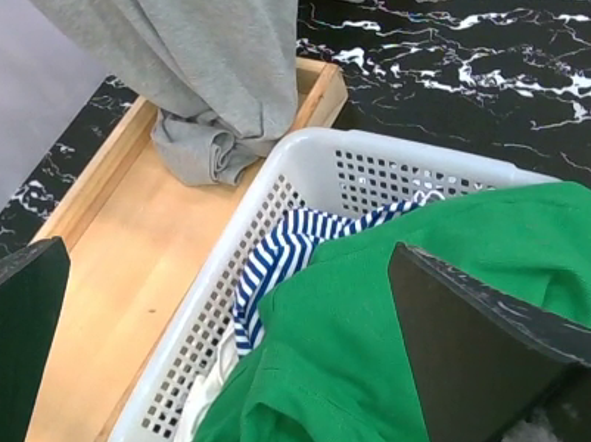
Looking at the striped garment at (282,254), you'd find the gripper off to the left in this shot.
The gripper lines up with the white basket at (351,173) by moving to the right.
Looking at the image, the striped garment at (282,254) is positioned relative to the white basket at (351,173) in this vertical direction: down.
